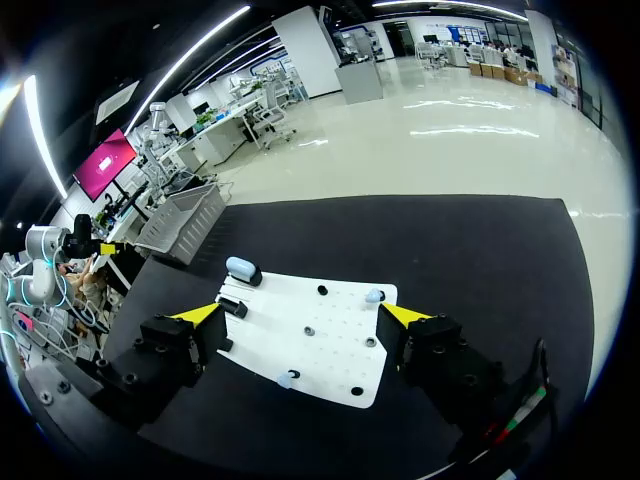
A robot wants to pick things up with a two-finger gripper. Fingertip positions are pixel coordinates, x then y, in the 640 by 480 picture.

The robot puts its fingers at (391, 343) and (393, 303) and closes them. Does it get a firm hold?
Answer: No

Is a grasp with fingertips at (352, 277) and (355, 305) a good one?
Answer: No

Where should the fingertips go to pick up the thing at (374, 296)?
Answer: [[374, 321], [375, 284]]

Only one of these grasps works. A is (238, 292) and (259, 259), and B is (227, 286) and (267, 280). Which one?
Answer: A

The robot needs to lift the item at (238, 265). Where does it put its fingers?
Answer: [[241, 286], [254, 263]]

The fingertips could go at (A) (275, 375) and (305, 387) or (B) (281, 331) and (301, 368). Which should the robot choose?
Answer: A

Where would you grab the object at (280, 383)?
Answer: [[270, 363], [314, 396]]

